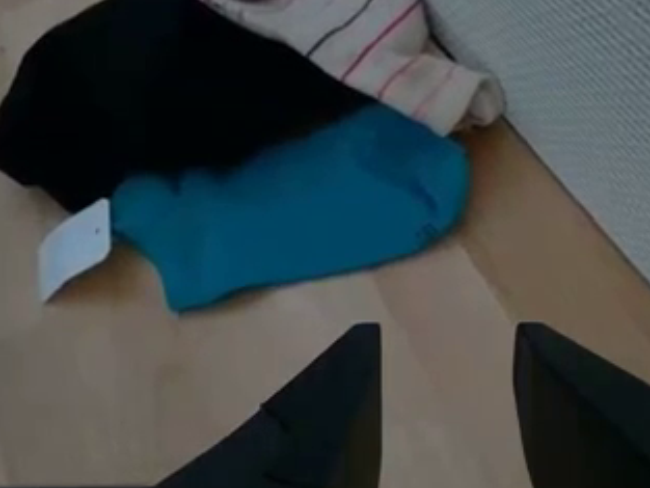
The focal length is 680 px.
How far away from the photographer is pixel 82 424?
0.984 feet

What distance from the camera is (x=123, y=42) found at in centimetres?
33.5

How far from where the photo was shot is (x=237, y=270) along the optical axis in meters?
0.32

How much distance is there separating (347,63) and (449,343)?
0.13 metres

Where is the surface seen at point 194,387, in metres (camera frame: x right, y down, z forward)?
(-0.056, 0.062, 0.298)

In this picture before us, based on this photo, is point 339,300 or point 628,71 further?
point 339,300

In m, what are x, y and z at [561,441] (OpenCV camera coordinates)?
(0.029, 0.024, 0.081)

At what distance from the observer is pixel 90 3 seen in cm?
44.3

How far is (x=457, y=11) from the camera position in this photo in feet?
1.00

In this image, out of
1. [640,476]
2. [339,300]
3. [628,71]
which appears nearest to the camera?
[640,476]

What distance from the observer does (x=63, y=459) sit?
0.963 ft

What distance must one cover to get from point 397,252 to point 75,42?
19.0 cm

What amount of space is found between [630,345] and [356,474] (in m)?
0.23

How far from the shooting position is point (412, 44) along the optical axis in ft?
1.05

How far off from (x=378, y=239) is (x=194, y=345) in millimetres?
96

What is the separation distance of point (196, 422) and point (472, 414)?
11.6cm

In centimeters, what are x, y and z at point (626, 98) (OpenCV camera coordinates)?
(10.2, -4.9, 21.9)

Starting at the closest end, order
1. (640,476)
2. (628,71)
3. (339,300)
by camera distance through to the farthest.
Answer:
(640,476)
(628,71)
(339,300)

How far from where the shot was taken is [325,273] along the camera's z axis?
0.31m

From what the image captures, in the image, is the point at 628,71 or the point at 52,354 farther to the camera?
the point at 52,354

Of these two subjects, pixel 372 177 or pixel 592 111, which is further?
pixel 372 177

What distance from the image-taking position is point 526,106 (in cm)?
29.4

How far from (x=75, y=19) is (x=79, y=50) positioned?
0.03 meters
